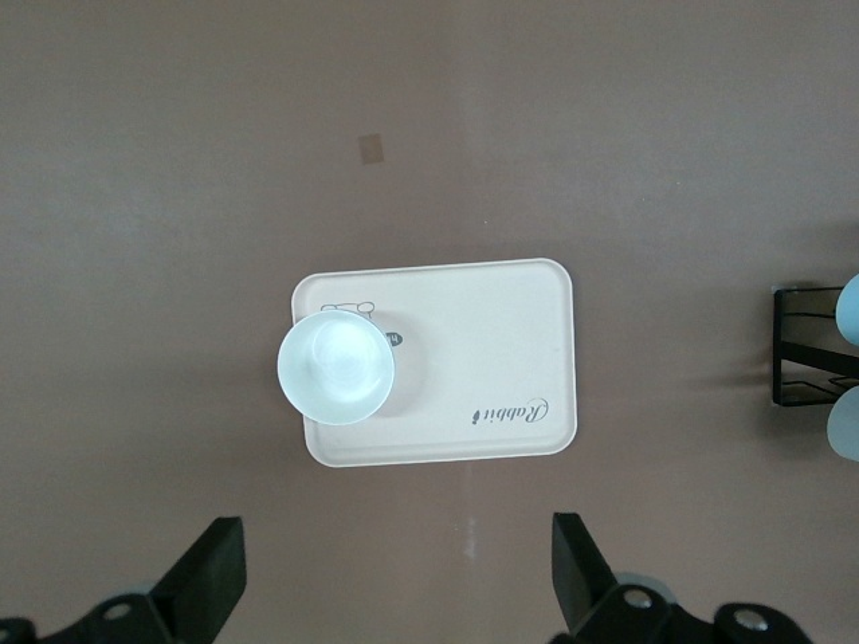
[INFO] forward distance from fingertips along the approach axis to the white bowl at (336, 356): 16.0 inches
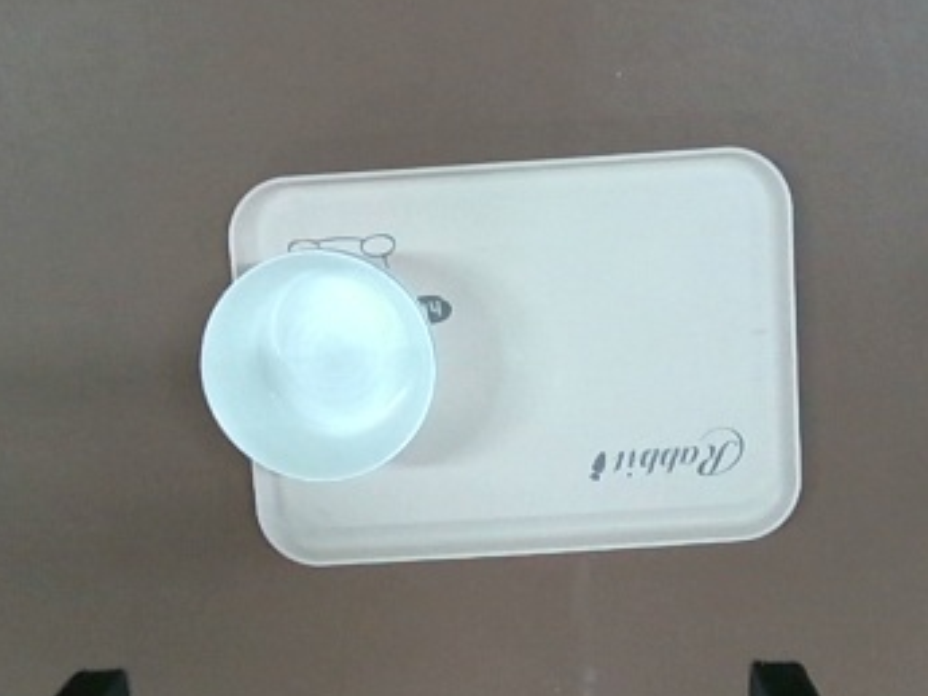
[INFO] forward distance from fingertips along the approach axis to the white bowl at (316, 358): 15.9 inches
